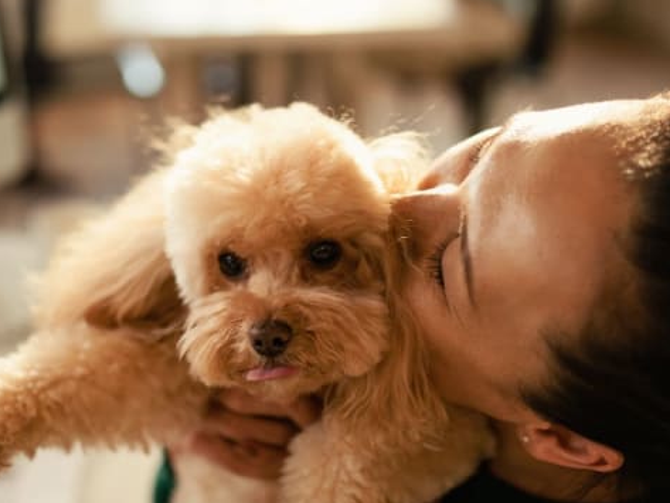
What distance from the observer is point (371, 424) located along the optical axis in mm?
747

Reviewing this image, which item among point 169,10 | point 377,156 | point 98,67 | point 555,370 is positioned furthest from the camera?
point 98,67

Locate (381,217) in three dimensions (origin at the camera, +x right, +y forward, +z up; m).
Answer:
(0.03, 0.75, 0.02)

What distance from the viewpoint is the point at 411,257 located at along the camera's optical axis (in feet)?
2.45

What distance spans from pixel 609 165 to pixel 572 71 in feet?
13.3

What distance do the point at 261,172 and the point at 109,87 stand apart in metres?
3.64

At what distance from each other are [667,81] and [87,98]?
2.38 m

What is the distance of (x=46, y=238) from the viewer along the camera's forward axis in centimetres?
132

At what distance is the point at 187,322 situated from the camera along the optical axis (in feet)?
2.52

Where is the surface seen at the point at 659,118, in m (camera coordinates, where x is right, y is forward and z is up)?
(0.19, 0.66, 0.08)

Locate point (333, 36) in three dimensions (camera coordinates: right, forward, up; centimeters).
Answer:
(0, 237, 49)

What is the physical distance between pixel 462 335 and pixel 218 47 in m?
1.80

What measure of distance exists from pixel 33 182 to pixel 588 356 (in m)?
2.97

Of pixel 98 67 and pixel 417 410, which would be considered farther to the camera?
pixel 98 67

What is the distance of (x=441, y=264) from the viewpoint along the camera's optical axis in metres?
0.73

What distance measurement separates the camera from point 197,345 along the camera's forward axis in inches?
28.8

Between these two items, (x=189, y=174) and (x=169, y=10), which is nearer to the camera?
(x=189, y=174)

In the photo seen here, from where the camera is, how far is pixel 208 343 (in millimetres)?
721

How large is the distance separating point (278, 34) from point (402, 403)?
1724 millimetres

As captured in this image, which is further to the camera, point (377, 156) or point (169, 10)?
point (169, 10)

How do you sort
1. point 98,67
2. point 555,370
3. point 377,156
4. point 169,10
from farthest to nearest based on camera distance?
1. point 98,67
2. point 169,10
3. point 377,156
4. point 555,370

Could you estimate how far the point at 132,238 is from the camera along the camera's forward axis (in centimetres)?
81

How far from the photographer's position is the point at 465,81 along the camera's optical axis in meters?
3.28
